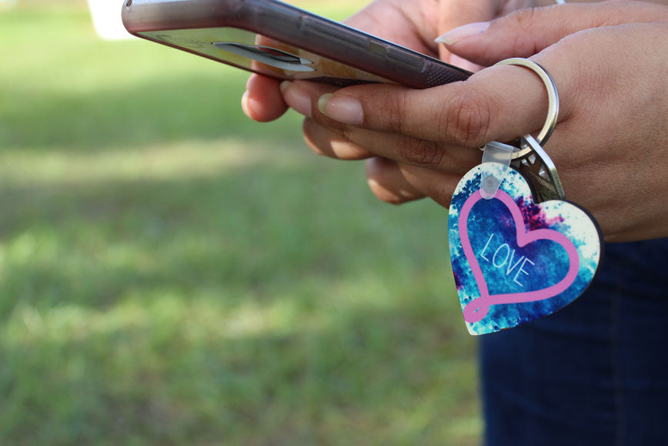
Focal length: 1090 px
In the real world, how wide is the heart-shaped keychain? 5.0 cm.
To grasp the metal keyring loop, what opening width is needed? 2.7 cm.
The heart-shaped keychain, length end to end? 8.8 cm.
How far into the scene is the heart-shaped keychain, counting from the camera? 36.0 cm.
